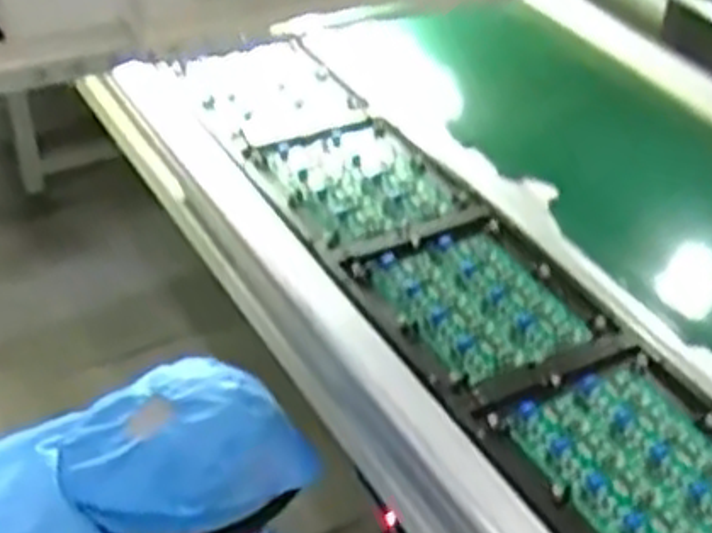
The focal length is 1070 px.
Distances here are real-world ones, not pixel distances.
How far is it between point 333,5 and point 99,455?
0.563m

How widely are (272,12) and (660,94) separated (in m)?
0.507

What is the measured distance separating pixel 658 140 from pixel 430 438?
0.588m

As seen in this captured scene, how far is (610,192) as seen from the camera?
1429 millimetres

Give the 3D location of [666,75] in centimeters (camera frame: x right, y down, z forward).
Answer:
(39.4, -24.2, 135.1)

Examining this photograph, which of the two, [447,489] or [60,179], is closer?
[447,489]

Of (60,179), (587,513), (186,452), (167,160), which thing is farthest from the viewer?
(60,179)

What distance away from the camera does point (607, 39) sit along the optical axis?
1349 millimetres

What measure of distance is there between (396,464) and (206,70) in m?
0.569

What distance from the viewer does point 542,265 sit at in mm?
1117

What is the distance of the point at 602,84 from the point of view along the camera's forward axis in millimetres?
1339

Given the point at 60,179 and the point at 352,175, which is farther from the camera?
the point at 60,179

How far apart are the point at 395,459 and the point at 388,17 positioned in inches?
21.09

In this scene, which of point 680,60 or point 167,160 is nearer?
point 167,160

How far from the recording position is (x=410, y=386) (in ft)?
3.313

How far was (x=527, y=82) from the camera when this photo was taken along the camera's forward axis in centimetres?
133.9

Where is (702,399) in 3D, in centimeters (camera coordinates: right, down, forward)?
(31.5, 12.1, 95.2)

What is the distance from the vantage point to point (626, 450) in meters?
0.926

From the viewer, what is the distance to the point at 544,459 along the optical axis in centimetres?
91.5

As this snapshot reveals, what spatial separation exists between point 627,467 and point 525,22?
0.593 meters

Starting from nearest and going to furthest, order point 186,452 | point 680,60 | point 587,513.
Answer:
1. point 587,513
2. point 186,452
3. point 680,60

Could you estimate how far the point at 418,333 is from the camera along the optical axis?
1018 millimetres

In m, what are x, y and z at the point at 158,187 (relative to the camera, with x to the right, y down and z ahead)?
(-0.211, -0.084, 1.176)
